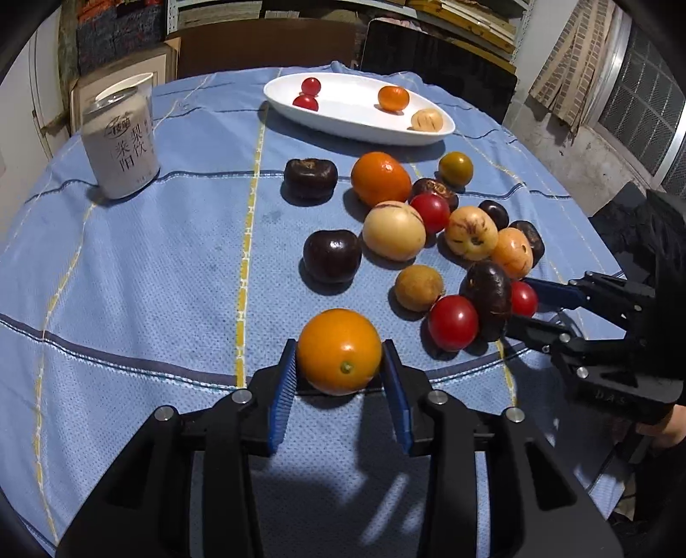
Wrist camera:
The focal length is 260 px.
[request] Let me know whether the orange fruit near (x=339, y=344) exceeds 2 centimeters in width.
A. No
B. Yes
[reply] B
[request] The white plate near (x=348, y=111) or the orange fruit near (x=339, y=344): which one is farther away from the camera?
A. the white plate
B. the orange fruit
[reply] A
